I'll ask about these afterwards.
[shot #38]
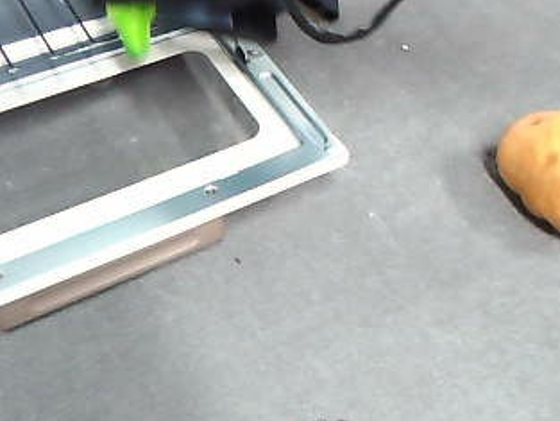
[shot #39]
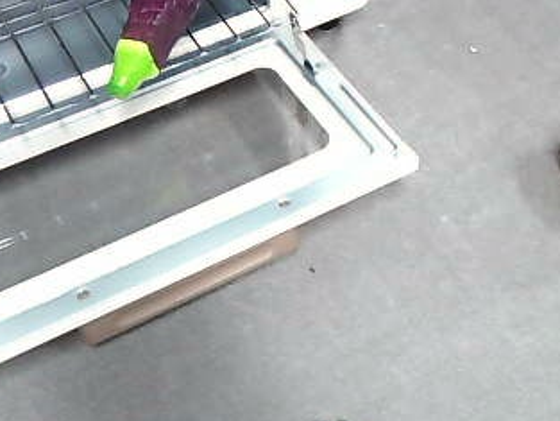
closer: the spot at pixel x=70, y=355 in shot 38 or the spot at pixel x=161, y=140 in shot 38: spot at pixel x=70, y=355 in shot 38
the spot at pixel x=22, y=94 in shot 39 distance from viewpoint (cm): 52.0
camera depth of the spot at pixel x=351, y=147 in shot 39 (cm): 49.2
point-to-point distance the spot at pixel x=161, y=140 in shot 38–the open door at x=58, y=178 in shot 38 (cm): 7.0
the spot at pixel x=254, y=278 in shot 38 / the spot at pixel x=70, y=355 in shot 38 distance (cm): 11.2
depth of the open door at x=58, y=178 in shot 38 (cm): 52.2
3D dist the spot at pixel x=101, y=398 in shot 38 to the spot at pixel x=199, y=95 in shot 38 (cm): 22.9
